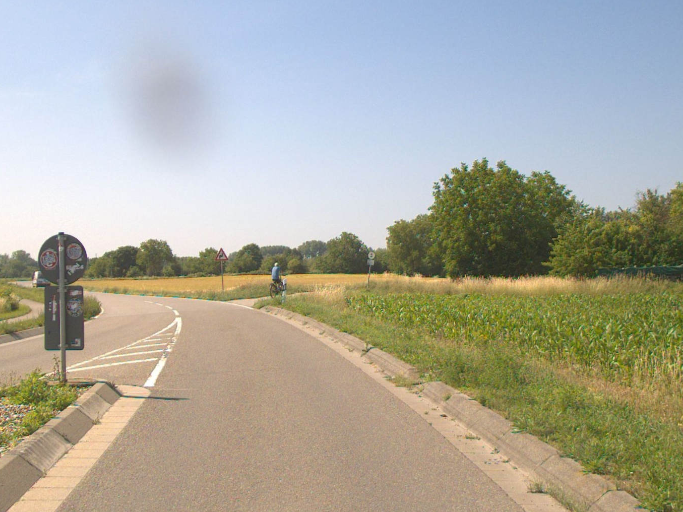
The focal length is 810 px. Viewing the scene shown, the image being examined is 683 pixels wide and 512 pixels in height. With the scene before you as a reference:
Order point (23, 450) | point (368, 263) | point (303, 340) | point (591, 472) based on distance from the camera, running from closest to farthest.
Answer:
point (591, 472)
point (23, 450)
point (303, 340)
point (368, 263)

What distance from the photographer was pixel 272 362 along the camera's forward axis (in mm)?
13231

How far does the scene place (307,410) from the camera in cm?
875

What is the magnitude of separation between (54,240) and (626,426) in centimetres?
673

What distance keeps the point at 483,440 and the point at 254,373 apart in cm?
505

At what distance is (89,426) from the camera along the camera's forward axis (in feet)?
25.0

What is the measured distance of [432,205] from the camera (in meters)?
75.1

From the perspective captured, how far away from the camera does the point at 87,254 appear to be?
32.3 ft

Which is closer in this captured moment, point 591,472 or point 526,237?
point 591,472

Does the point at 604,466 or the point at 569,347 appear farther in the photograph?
the point at 569,347

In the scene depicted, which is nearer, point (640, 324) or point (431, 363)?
point (431, 363)

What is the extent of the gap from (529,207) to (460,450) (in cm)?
6842

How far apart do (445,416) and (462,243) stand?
61.2 metres

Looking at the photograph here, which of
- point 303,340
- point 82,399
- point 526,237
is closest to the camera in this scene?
point 82,399

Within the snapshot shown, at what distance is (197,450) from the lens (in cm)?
679

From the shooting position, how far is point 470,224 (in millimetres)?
68297

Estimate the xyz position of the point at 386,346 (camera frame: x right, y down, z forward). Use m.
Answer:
(0.79, 1.50, 14.16)

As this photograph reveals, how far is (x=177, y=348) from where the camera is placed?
15556 mm

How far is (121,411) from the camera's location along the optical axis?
8.62 m

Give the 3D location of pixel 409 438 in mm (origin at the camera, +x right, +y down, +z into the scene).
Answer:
(612, 1581, 7418)

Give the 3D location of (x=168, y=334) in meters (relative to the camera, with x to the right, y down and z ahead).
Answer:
(-4.14, 1.79, 19.30)

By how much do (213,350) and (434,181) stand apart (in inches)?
2417

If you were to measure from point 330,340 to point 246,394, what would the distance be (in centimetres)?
780
